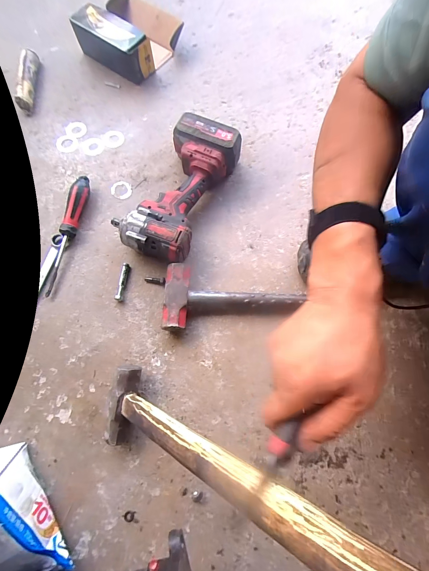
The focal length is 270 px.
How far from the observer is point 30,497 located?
0.35m

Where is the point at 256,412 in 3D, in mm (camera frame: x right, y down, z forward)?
(65, 197, 418)

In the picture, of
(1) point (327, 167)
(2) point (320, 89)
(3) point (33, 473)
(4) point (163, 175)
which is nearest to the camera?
(1) point (327, 167)

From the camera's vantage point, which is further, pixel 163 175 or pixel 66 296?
pixel 163 175

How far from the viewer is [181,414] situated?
0.42 metres

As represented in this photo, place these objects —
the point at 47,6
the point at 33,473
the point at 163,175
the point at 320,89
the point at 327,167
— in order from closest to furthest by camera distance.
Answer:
the point at 327,167, the point at 33,473, the point at 163,175, the point at 320,89, the point at 47,6

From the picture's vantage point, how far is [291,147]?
559 millimetres

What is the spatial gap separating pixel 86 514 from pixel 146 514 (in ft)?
0.28

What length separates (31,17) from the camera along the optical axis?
2.136 feet

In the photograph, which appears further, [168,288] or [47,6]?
[47,6]

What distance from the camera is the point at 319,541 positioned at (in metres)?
0.17

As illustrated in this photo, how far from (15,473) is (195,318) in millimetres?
314

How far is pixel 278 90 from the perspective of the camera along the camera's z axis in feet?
2.00

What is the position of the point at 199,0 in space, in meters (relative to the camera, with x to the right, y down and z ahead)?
(-0.038, -0.712, 0.671)

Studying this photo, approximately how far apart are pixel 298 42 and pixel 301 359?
79.2cm

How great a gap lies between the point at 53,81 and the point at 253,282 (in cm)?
63.6

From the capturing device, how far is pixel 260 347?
44.2cm

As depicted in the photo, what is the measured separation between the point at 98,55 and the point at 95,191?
331 mm

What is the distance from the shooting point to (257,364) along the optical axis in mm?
436

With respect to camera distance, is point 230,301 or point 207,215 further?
point 207,215

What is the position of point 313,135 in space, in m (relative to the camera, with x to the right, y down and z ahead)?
(0.209, -0.317, 0.567)

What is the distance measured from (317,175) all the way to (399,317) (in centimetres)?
32.7

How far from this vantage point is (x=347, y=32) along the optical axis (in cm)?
68.1
